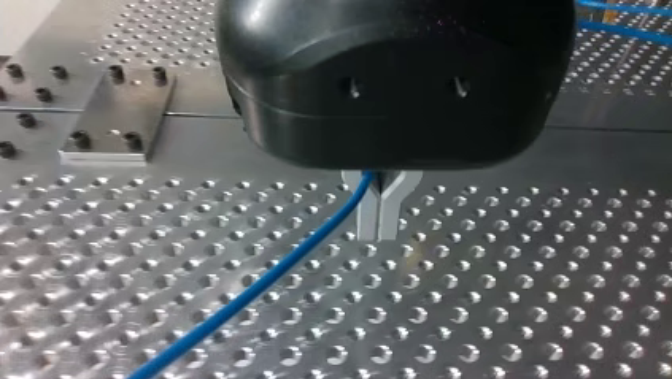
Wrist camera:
<question>checking depth order, the spot at 112,254 or the spot at 227,122 nearer the camera?</question>
<answer>the spot at 112,254</answer>
<question>What is the distance between the camera and the spot at 275,303? A rough figure will do. Say it as you would aloud.</question>
<answer>nine inches</answer>
<question>So how far away from us is the spot at 625,92 in this picture? A rough figure will do. Say it as you would aloud.</question>
<answer>sixteen inches</answer>
<question>Between the spot at 43,362 and the spot at 237,260, how much farther out is the latter? A rough figure will do. Say it as you would aloud.</question>
<answer>two inches</answer>
<question>How much distance separates the camera from the spot at 59,362? A rough figure will do. Say it as you would aloud.</question>
<answer>eight inches</answer>
